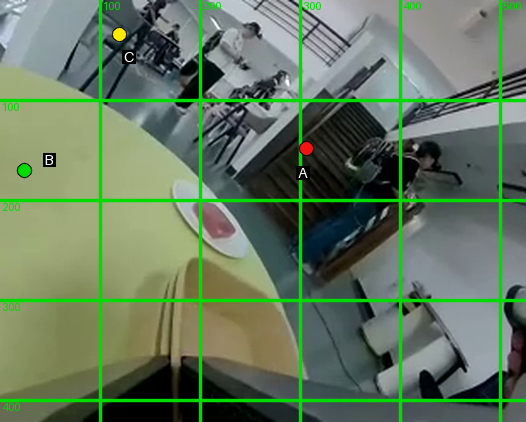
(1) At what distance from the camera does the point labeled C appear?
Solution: Its depth is about 117.2 centimeters.
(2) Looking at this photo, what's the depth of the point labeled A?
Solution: The camera is 377.7 centimeters from the point labeled A.
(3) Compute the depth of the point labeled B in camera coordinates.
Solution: It's about 15.7 centimeters away.
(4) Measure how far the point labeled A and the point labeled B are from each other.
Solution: My estimate is 381.5 centimeters.
